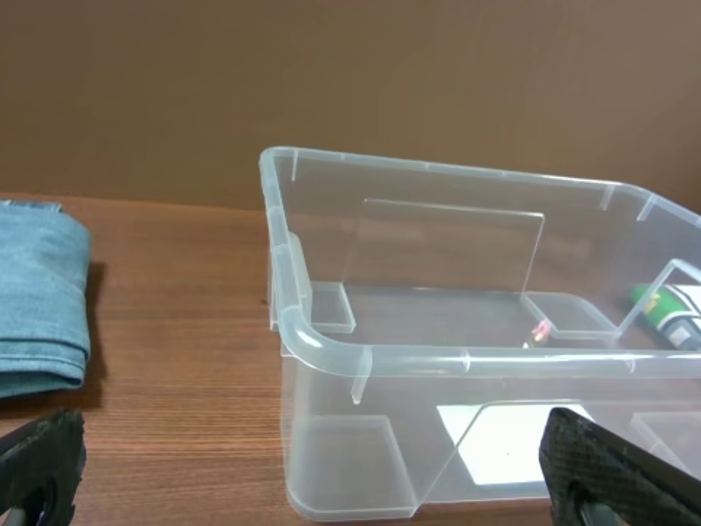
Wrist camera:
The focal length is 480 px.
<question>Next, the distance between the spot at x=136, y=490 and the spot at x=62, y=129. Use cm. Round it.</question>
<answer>43 cm</answer>
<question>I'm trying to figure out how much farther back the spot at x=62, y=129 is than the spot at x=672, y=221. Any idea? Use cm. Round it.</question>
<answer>7 cm</answer>
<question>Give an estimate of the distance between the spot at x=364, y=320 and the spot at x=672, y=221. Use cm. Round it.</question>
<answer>29 cm</answer>
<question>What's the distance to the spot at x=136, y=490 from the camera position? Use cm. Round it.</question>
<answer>26 cm</answer>
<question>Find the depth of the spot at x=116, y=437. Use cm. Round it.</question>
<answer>28 cm</answer>
